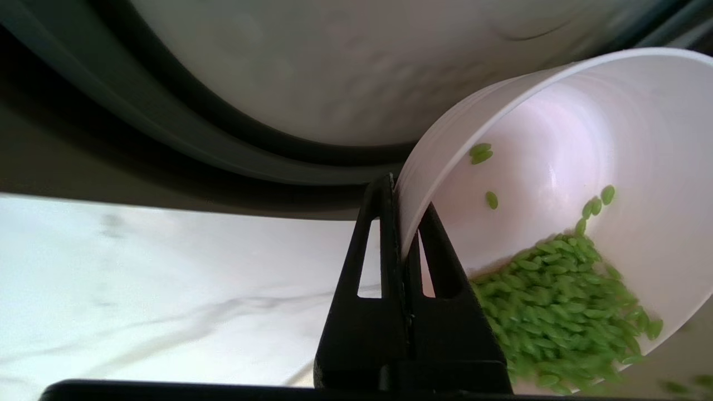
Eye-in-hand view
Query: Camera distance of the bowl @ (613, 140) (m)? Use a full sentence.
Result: From where the picture was taken, the bowl @ (613, 140) is about 0.149 metres away.
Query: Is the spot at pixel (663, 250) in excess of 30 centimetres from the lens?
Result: no
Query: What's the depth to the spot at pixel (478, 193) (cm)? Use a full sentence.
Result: The depth of the spot at pixel (478, 193) is 16.5 centimetres.
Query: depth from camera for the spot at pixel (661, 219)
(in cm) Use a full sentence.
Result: Relative to the camera, the spot at pixel (661, 219) sits at a depth of 15.0 centimetres.
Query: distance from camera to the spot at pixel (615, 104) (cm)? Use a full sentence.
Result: The camera sees the spot at pixel (615, 104) at a depth of 13.6 centimetres.
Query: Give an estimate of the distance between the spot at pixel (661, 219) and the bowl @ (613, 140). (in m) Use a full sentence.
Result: The distance from the spot at pixel (661, 219) to the bowl @ (613, 140) is 0.039 metres.
